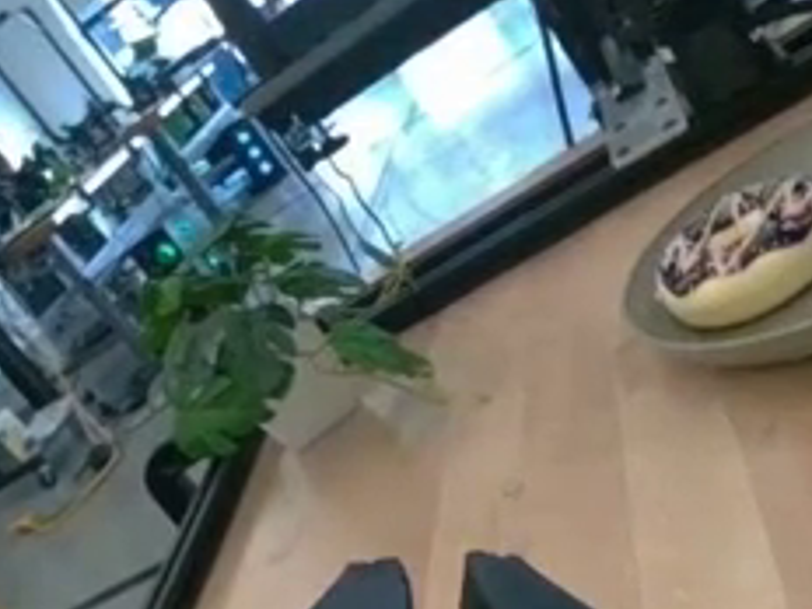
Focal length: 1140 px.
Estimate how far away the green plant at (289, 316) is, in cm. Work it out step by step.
Real size ~ 12.2 cm
Edges: (162, 364), (362, 289)
Size in the image = sqrt((362 - 162)**2 + (364 - 289)**2) = 214 px
Distance from the camera = focal length * real size / size in the image = 1140 * 12.2 / 214 = 65.0 cm
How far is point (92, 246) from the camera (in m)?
3.870
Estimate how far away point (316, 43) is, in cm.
112.4
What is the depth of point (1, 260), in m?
3.823
